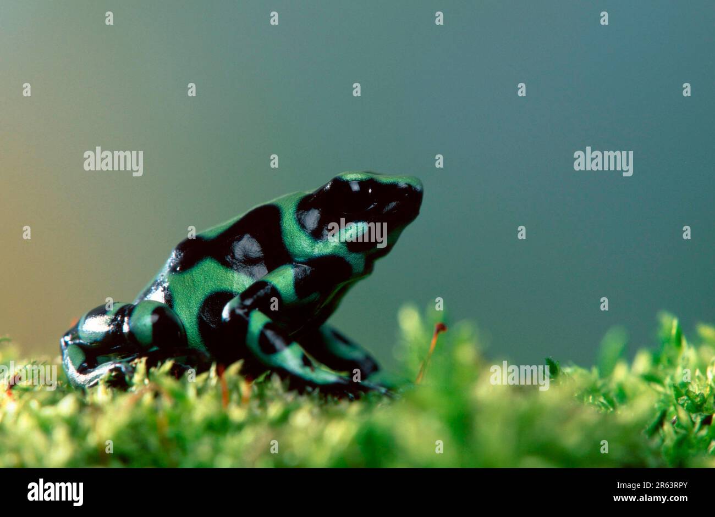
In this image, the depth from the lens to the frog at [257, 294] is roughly 0.066 metres.
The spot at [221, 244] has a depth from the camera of 0.072 metres.
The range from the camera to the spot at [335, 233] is 0.069 metres.
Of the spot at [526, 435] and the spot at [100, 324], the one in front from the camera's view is the spot at [526, 435].
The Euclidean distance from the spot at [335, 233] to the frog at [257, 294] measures 0.008 metres.
